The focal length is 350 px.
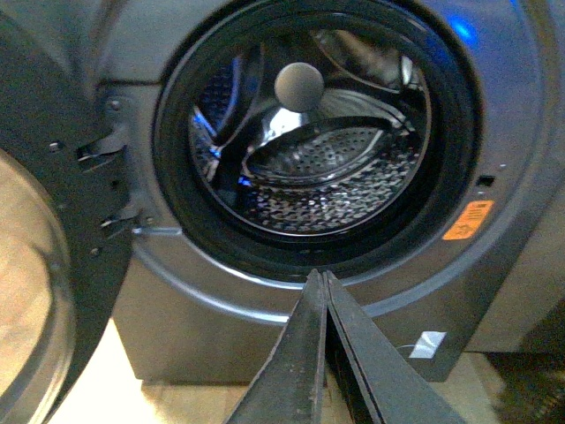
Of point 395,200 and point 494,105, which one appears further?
point 395,200

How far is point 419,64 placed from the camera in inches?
14.23

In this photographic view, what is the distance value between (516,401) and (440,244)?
1.473 feet

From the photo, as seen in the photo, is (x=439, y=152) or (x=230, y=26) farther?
(x=439, y=152)

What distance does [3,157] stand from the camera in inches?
10.58

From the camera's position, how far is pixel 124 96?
367 millimetres

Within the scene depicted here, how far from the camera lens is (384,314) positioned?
21.98 inches

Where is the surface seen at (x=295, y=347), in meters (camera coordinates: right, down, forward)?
(0.003, 0.026, 0.069)

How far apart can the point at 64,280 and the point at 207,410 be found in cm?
46.7

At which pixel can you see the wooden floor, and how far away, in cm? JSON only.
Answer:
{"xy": [98, 389], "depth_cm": 68.5}

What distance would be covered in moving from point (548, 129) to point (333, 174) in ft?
1.75

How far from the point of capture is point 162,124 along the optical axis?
0.39 meters

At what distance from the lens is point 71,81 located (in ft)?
1.02

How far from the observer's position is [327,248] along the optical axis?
579 millimetres

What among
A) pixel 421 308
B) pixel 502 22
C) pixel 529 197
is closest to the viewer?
pixel 502 22

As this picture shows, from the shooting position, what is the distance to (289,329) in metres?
0.07

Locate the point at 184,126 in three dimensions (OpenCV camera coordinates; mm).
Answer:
(-113, -103, 404)

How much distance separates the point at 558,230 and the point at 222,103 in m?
0.69
